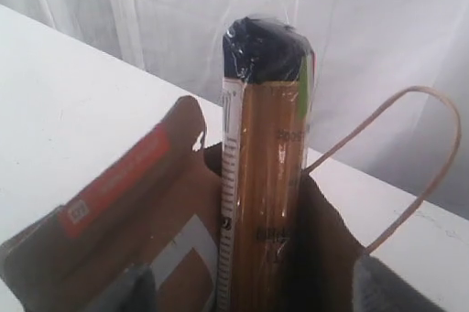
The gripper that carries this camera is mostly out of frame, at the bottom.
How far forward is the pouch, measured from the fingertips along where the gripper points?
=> approx. 3.3 inches
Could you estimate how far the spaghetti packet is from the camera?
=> approx. 10.0 inches
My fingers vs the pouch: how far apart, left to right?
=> left by 2.3 inches
